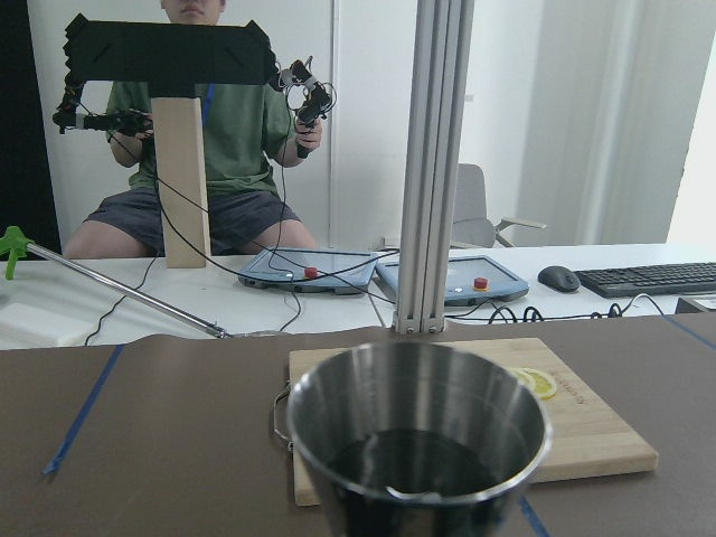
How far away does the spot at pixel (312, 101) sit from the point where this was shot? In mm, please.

1232 mm

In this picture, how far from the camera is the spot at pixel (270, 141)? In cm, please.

164.2 cm

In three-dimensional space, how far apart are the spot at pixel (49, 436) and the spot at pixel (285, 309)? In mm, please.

580 mm

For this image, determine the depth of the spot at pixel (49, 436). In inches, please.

19.6 in

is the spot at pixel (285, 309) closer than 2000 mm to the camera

Yes

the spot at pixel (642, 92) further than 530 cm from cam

No

